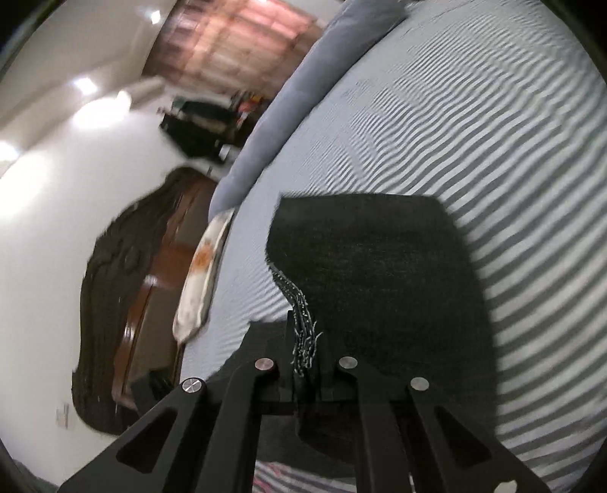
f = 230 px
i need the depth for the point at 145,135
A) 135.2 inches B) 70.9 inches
B) 70.9 inches
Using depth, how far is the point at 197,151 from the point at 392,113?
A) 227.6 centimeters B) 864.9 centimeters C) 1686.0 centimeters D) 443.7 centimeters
A) 227.6 centimeters
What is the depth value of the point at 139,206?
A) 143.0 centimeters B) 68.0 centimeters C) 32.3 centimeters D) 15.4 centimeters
A) 143.0 centimeters
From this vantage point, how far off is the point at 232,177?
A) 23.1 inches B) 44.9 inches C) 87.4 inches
B) 44.9 inches
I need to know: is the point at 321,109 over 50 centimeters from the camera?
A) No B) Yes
B) Yes
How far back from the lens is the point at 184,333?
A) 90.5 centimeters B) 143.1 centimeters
A) 90.5 centimeters
